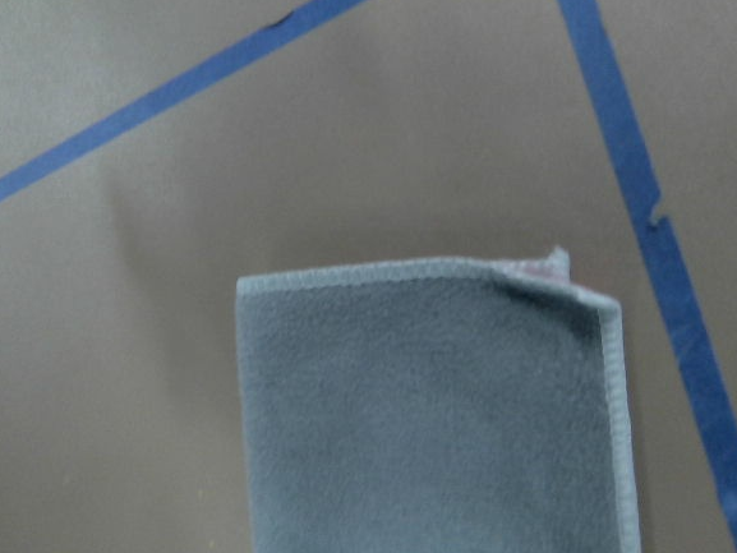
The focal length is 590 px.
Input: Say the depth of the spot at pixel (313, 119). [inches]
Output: Approximately 8.3 in
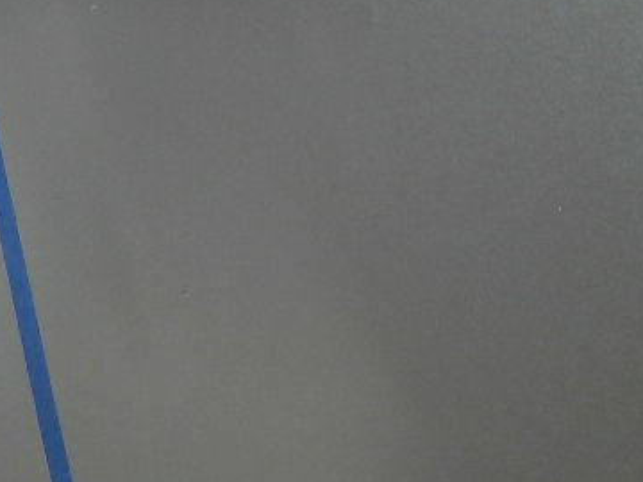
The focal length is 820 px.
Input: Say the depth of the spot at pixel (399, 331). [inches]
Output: Approximately 11.4 in
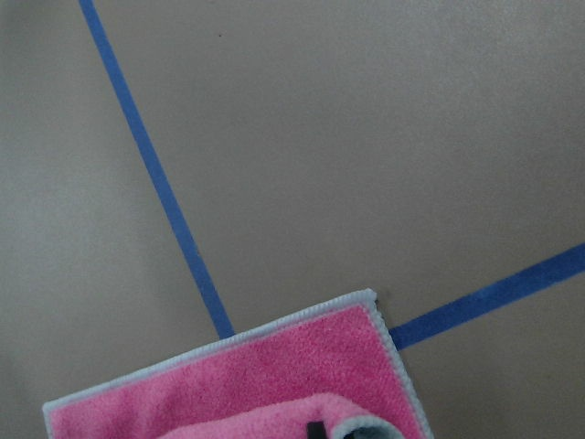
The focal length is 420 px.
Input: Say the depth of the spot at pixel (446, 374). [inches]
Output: Approximately 7.4 in
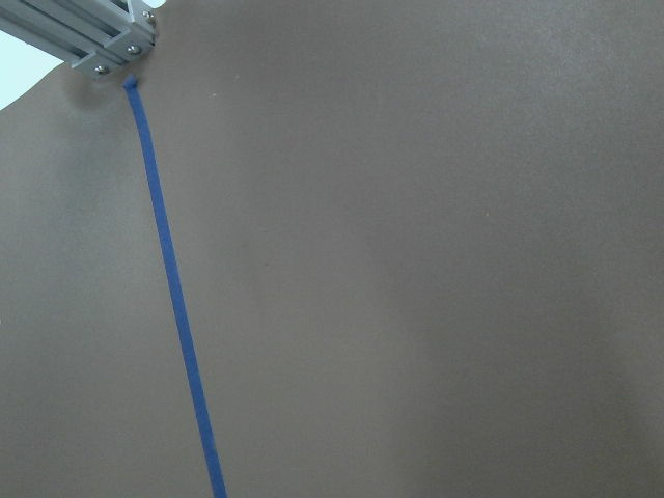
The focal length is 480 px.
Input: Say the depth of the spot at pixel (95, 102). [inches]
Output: Approximately 15.1 in
